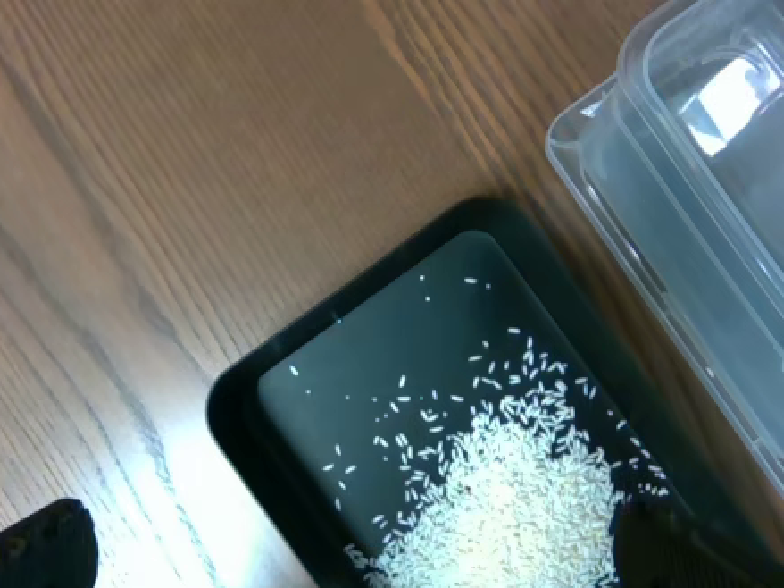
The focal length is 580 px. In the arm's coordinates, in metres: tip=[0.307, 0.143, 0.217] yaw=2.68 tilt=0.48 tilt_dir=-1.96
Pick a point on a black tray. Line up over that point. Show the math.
Black tray: at (299, 404)
Where the gripper would land: (360, 395)
Error right in the picture ~ -0.035 m
Error up in the picture ~ -0.006 m
Picture right, in the arm's axes = (cos(yaw), sin(yaw)) = (cos(2.68), sin(2.68)) = (-0.895, 0.445)
Picture up, in the arm's axes = (-sin(yaw), cos(yaw)) = (-0.445, -0.895)
Move = error right * picture right + error up * picture up = -0.035 * (-0.895, 0.445) + (-0.006) * (-0.445, -0.895) = (0.034, -0.010) m
Target = tip + move = (0.307, 0.143) + (0.034, -0.010) = (0.341, 0.133) m
Length of the move = sqrt(0.034**2 + (-0.010)**2) = 0.035 m
Lined up to begin with (within 0.02 m)? 0.035 >= 0.02, so no
